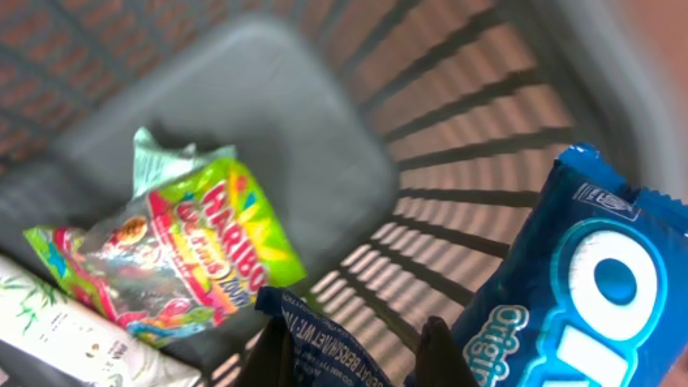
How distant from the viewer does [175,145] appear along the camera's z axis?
1.223 ft

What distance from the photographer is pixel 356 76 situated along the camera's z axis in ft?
1.152

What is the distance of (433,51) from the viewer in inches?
9.94

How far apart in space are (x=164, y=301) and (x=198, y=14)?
22.5 cm

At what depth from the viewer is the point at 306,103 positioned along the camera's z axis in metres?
0.398

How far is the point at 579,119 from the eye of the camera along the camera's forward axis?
0.636ft

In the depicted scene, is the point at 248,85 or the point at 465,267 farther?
the point at 248,85

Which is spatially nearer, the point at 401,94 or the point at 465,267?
the point at 465,267

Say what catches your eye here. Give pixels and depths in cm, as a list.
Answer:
- Haribo bag (180, 250): 32.2 cm

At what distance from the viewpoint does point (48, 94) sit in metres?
0.286

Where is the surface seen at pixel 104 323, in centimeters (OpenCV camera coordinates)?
(-18.7, 10.2, 33.2)

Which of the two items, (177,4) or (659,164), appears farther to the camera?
(177,4)

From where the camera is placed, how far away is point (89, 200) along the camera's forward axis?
14.07 inches

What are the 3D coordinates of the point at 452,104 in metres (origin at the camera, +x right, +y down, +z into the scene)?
(0.071, -0.058, 0.274)

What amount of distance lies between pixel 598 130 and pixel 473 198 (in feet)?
0.367

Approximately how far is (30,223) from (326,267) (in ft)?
0.815

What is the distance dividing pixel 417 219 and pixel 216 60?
22.5cm

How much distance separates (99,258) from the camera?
0.312 meters
